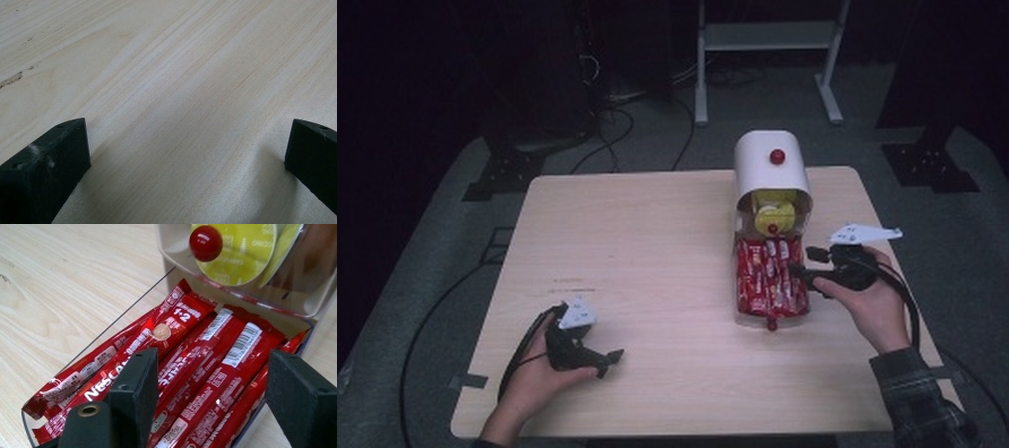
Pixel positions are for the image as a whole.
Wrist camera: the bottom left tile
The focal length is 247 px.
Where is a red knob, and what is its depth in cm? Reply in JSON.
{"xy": [206, 242], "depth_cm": 12.1}
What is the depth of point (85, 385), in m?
0.161
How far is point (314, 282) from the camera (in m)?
0.121
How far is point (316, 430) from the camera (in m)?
0.071
